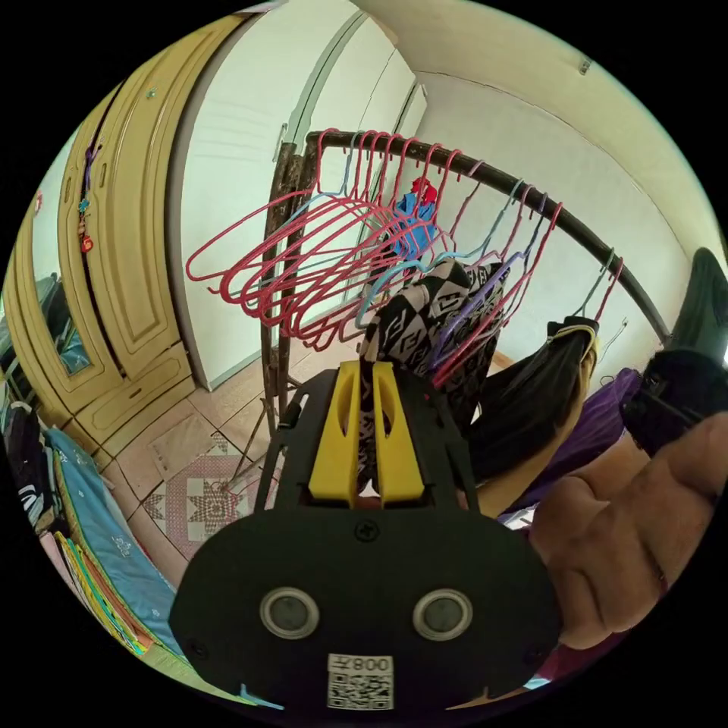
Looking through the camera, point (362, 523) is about 2 in away.
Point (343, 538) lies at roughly 2 in from the camera.
